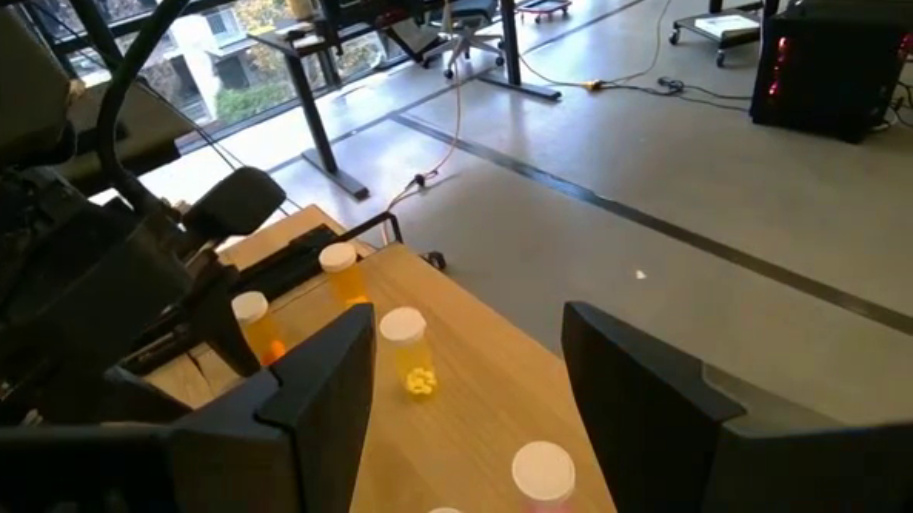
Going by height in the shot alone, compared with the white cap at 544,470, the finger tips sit higher.
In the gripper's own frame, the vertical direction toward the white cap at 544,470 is down.
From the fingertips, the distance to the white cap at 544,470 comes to 5.3 inches.
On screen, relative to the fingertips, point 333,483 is lower.
